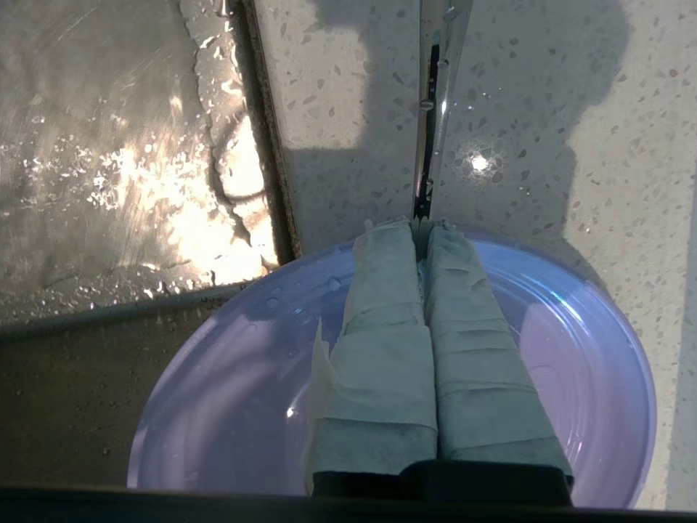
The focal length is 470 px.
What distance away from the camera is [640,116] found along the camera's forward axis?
0.173 m

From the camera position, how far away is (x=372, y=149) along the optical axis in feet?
0.551

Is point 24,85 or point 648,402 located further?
point 24,85

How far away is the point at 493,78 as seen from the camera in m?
0.165

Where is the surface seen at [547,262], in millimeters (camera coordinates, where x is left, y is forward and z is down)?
(-67, 154, 0)

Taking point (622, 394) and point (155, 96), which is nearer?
point (622, 394)

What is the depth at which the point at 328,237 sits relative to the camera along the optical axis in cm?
17.4

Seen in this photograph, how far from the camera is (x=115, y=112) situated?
1.048 ft

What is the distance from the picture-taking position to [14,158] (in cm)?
32.7

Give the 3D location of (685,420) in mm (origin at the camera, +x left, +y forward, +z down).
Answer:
(-155, 207, 74)

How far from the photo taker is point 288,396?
0.187 metres

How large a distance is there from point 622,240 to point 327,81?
5.28 inches

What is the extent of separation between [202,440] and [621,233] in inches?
7.29

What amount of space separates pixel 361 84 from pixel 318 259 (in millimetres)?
64

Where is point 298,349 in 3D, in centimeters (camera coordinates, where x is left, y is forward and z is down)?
(1.9, 18.1, 3.4)

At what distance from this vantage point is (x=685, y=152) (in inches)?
7.06

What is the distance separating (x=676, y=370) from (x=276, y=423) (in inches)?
7.04

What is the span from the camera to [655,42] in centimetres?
16.5

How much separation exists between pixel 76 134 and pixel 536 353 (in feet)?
1.035

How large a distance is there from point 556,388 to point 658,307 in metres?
0.059

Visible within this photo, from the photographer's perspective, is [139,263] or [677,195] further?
[139,263]
